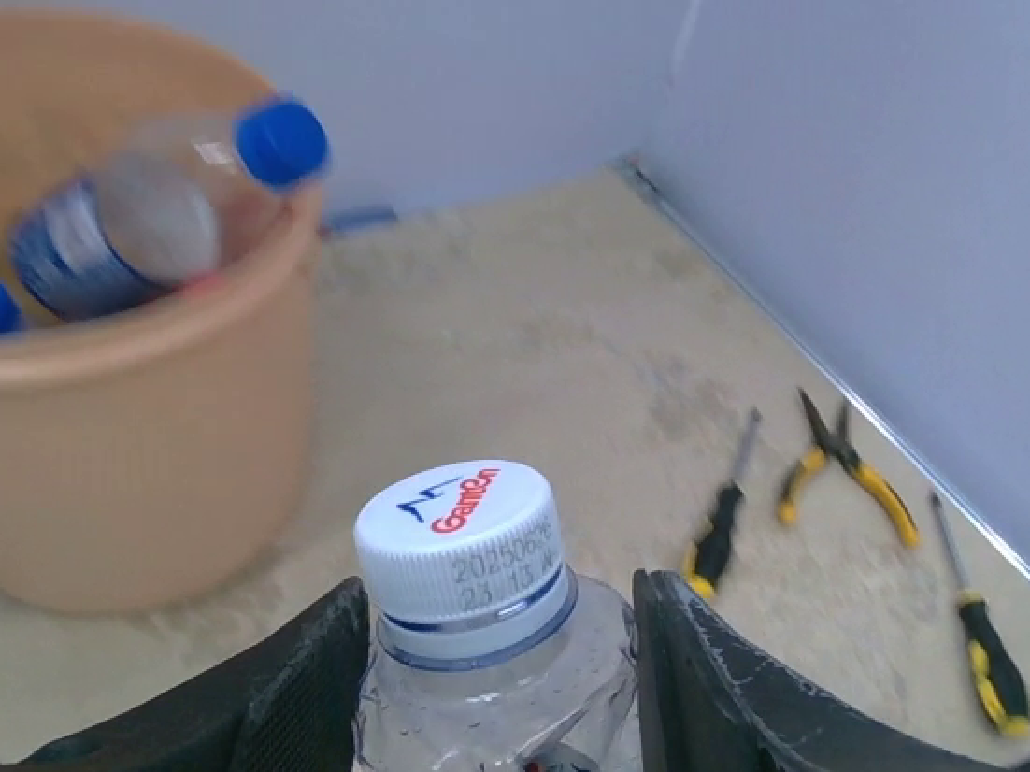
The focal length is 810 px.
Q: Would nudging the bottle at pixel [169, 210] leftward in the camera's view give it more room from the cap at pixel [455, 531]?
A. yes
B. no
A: A.
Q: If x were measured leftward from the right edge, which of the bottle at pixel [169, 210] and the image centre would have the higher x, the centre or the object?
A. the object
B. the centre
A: A.
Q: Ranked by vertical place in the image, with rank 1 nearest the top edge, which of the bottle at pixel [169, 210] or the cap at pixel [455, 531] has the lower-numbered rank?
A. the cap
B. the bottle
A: B.
